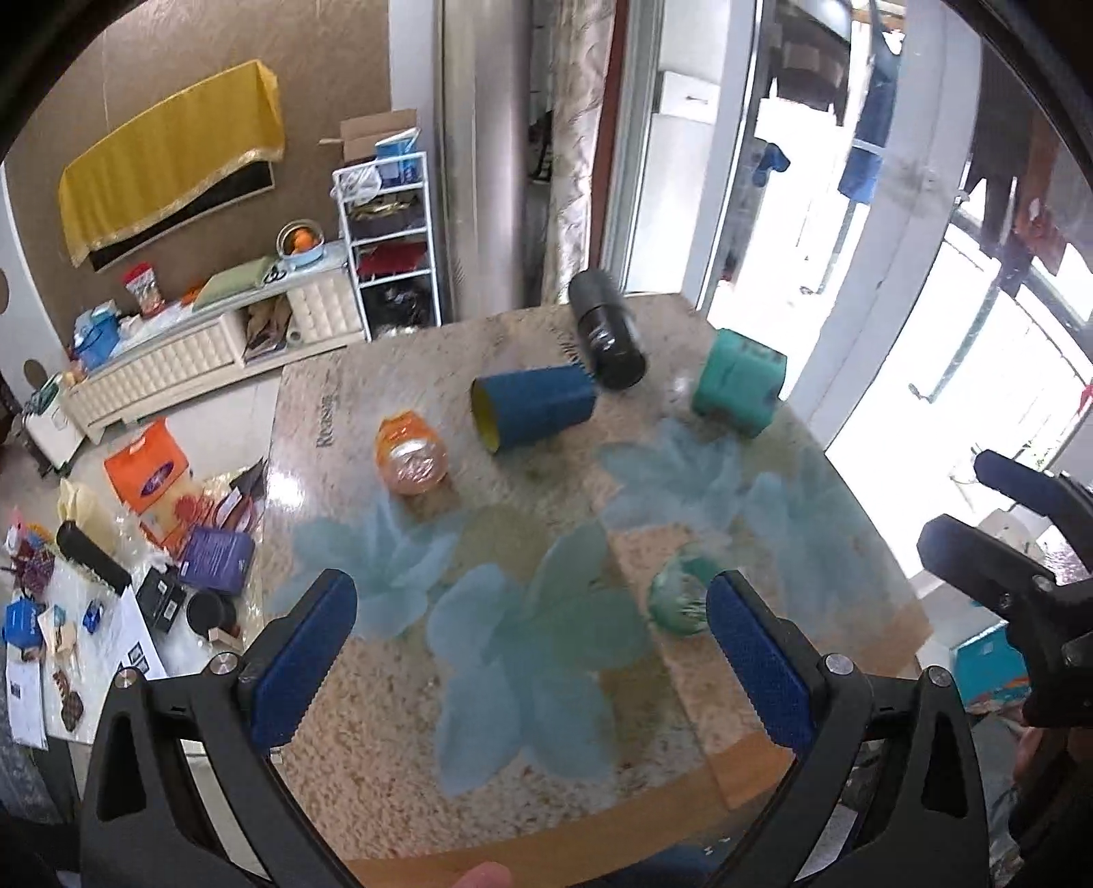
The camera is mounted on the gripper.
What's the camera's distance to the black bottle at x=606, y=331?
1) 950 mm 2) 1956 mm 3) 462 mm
3

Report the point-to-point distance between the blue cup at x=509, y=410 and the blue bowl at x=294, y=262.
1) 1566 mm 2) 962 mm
1

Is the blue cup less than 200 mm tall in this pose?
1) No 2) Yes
2

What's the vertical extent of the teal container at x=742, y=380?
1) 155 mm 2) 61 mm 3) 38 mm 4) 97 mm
4

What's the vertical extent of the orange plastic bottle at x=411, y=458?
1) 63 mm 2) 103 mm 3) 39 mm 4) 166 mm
1

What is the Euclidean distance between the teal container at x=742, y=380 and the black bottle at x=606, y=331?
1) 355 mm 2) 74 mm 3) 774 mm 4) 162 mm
4

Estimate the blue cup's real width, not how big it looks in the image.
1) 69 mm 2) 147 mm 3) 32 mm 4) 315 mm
1

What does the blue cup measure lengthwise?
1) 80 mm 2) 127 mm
2

